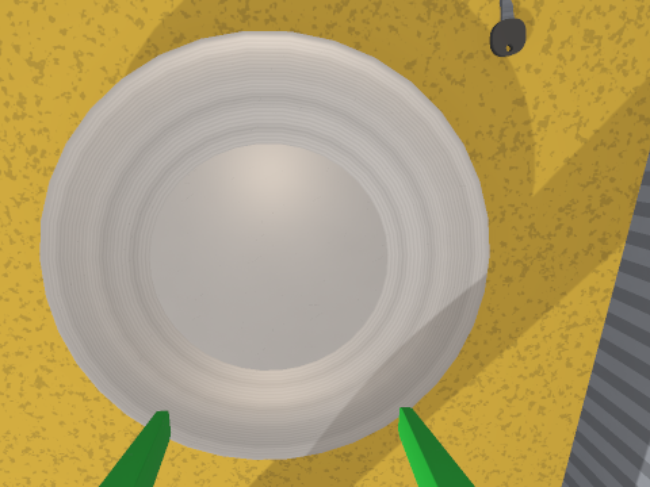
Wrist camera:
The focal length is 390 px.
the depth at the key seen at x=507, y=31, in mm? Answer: 224
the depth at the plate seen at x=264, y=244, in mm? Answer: 235
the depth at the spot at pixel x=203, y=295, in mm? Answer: 238
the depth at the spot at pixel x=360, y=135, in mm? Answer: 220
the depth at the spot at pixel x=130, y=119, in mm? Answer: 194
